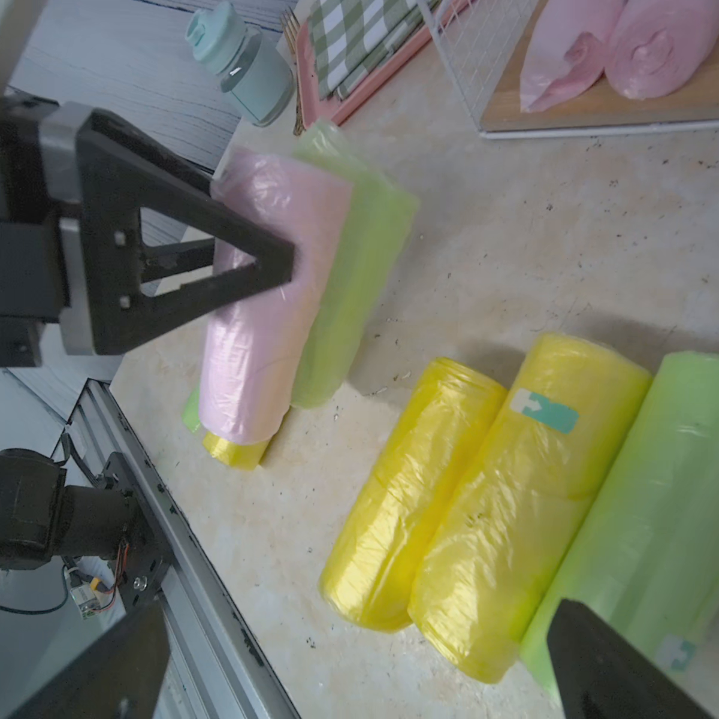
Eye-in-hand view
If the yellow roll near column 534, row 475 is towed to the left on screen, is it being pulled toward the separate pink roll near column 287, row 196? yes
Does moving the yellow roll near column 534, row 475 leftward, as the camera sees it, eat into the gap between it and the separate pink roll near column 287, row 196? yes
